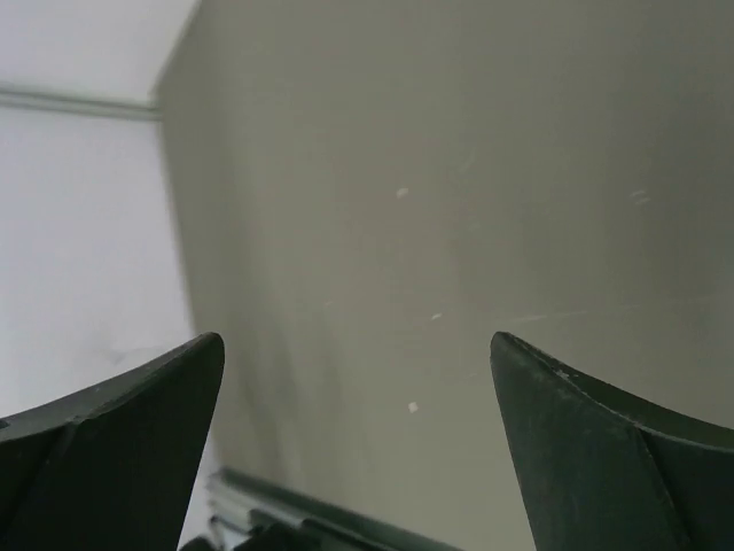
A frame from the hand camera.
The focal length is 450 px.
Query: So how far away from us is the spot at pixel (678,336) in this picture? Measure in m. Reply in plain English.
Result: The spot at pixel (678,336) sits 0.234 m from the camera.
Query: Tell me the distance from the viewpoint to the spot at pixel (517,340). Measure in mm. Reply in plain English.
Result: In camera coordinates, the spot at pixel (517,340) has a depth of 131 mm.
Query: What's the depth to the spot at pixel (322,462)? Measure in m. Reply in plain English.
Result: The z-distance from the camera to the spot at pixel (322,462) is 0.518 m.
